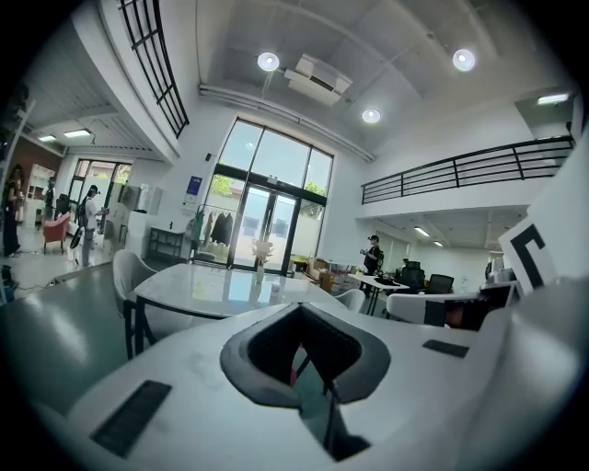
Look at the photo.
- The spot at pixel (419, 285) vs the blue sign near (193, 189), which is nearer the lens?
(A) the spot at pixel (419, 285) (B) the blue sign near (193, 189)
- (A)
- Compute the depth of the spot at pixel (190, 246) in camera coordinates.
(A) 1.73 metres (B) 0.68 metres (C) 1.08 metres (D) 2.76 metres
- (D)
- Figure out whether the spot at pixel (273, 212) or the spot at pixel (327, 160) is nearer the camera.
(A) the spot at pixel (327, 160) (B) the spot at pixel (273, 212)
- (B)
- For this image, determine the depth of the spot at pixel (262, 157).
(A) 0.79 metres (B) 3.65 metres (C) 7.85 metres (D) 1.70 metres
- (B)
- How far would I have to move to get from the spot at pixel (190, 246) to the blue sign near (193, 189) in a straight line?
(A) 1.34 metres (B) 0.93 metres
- (A)
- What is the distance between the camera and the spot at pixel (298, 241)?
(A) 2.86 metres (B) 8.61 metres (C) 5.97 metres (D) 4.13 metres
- (D)
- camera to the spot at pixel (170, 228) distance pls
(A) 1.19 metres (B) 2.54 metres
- (B)
